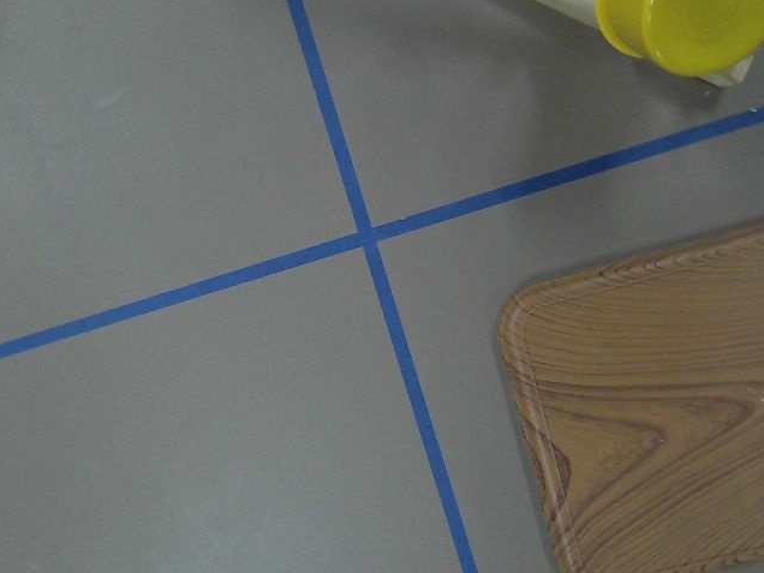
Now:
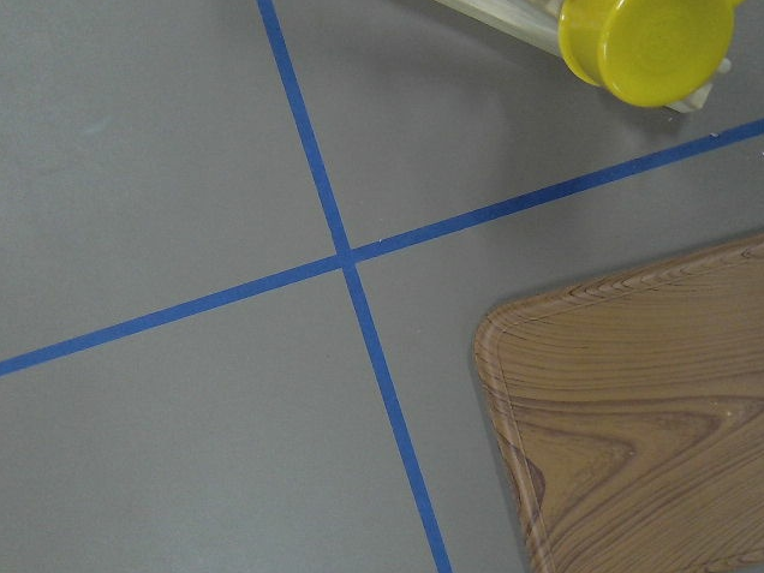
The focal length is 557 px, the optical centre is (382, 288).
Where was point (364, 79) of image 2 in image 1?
[388, 50]
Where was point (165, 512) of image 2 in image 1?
[180, 495]
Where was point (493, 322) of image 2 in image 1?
[519, 303]
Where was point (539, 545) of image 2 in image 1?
[564, 533]
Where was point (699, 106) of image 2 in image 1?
[739, 79]
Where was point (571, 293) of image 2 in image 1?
[601, 274]
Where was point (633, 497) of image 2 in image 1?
[662, 485]
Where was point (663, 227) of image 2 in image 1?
[697, 207]
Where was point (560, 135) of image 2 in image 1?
[591, 109]
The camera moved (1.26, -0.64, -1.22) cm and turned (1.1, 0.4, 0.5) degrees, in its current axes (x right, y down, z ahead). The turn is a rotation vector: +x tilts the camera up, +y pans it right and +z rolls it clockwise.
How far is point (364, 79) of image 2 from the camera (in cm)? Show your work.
Same point in image 1: (388, 50)
Lens distortion: small
Corrected for the turn = (388, 50) rotated by (-1.1, -0.4, -0.5) degrees = (382, 63)
Shift in x = 382 − 364 = 18 px
Pixels from centre = 382 − 382 = 0 px
Depth = (focal length × move right − pixels from centre × move ahead) ÷ shift = (557 × 1.26 − 0 × (-1.22)) ÷ 18 = (701.82 − 0) ÷ 18 = 701.82 ÷ 18 = 39.0 cm
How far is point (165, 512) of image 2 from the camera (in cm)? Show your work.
Same point in image 1: (180, 495)
Lens distortion: small
Corrected for the turn = (180, 495) rotated by (-1.1, -0.4, -0.5) degrees = (176, 510)
Shift in x = 176 − 165 = 11 px
Pixels from centre = 176 − 382 = -206 px
Depth = (focal length × move right − pixels from centre × move ahead) ÷ shift = (557 × 1.26 − (-206) × (-1.22)) ÷ 11 = (701.82 − 251.32) ÷ 11 = 450.5 ÷ 11 = 41.0 cm
